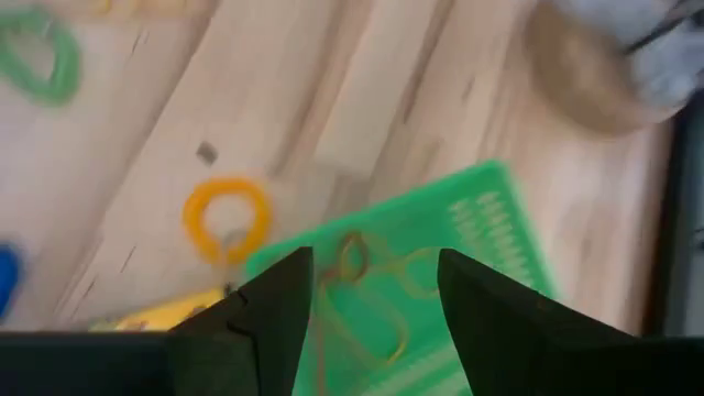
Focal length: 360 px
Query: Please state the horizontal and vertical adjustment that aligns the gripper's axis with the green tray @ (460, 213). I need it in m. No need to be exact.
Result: right by 0.06, down by 0.04
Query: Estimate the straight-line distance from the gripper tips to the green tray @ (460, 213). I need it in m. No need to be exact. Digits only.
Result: 0.14
